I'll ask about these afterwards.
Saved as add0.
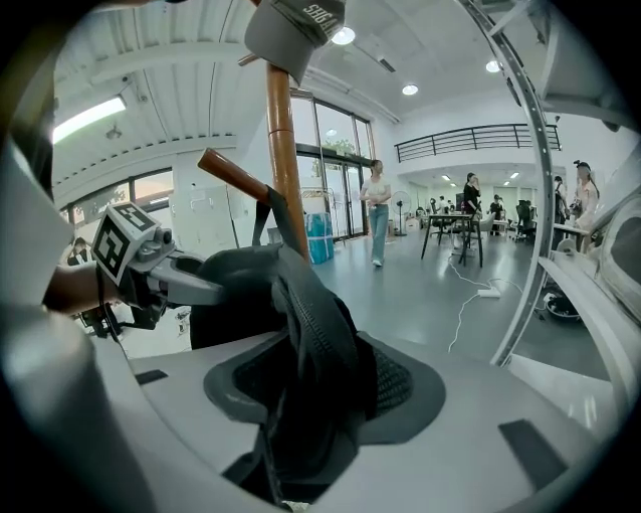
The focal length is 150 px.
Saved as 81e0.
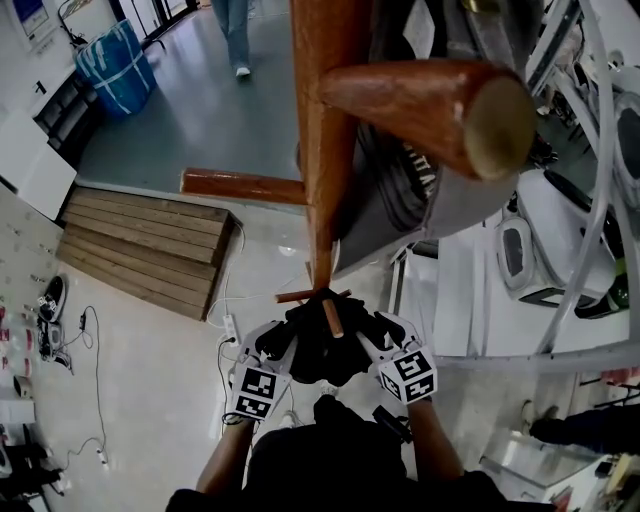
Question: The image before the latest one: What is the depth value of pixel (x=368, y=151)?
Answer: 4.6m

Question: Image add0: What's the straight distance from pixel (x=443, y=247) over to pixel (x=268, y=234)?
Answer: 3.5m

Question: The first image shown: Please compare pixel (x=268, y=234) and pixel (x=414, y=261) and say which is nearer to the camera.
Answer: Pixel (x=414, y=261)

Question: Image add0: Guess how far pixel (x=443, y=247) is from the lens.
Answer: 2.6m

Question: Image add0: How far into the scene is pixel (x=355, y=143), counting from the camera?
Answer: 4.3m

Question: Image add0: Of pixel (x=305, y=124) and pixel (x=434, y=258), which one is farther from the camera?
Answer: Pixel (x=305, y=124)

